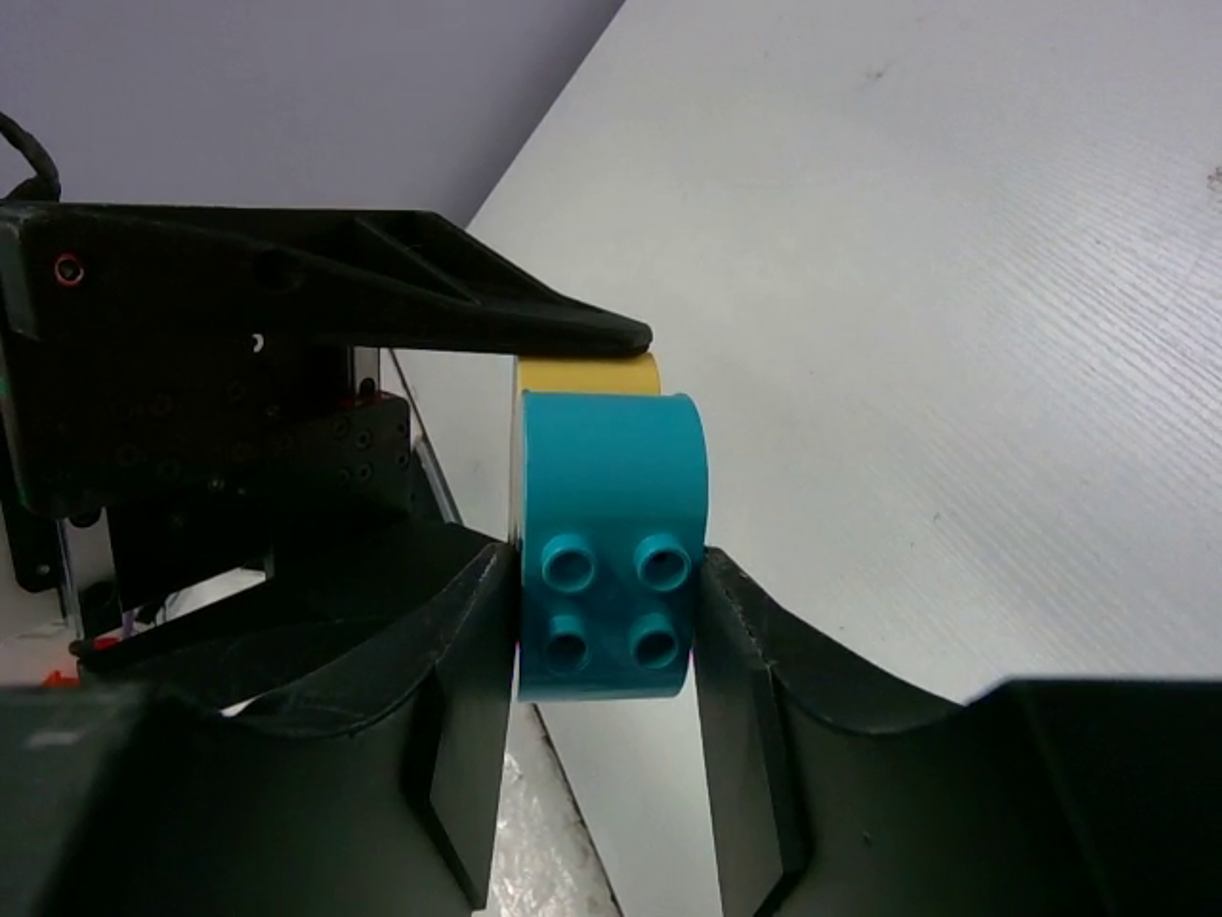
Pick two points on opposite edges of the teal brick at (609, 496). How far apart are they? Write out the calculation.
Physical span ≈ 7.1 cm
Opposite edges: (605, 361), (616, 697)
Span in the image = √((616 − 605)² + (697 − 361)²) = 336 px
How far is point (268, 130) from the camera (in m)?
0.627
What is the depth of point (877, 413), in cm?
37.7
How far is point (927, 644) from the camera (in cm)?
33.1
